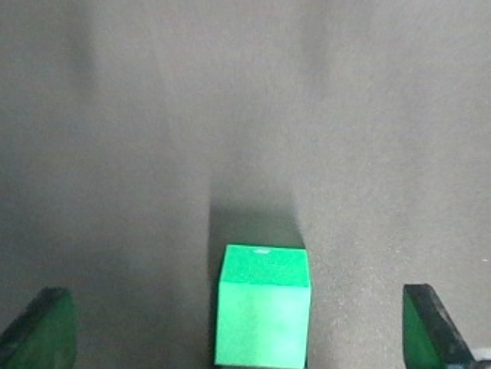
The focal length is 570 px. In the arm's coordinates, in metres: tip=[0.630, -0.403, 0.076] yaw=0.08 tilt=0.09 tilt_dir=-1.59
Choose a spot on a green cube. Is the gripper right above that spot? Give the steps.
Green cube: at (262, 314)
Where the gripper would land: (253, 219)
Error right in the picture ≈ 0.005 m
Error up in the picture ≈ -0.021 m
Picture right, in the arm's axes = (cos(yaw), sin(yaw)) = (cos(0.08), sin(0.08)) = (0.997, 0.080)
Picture up, in the arm's axes = (-sin(yaw), cos(yaw)) = (-0.080, 0.997)
Move = error right × picture right + error up × picture up = 0.005 × (0.997, 0.080) + (-0.021) × (-0.080, 0.997) = (0.007, -0.021) m
Target = tip + move = (0.630, -0.403) + (0.007, -0.021) = (0.637, -0.424) m
Distance to move = √(0.007² + (-0.021)²) = 0.022 m
Lined up (within 0.02 m)? 0.022 ≥ 0.02, so no
